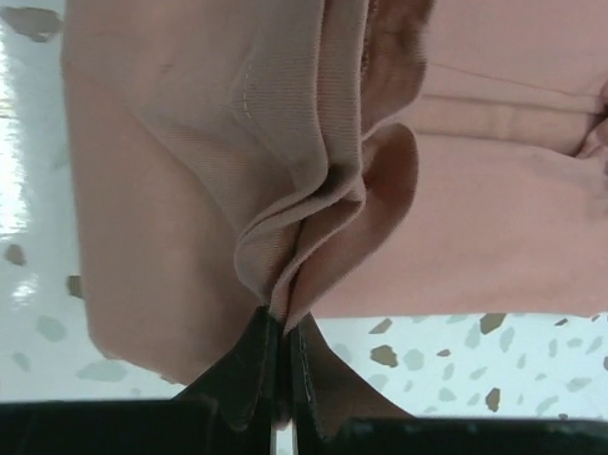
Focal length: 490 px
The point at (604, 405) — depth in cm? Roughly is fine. 35
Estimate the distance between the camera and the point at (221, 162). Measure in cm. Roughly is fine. 15
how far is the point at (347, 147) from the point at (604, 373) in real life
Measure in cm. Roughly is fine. 32
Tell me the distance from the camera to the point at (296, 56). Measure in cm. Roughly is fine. 12
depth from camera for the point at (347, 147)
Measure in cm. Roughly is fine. 12
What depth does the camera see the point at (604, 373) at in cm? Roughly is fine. 34
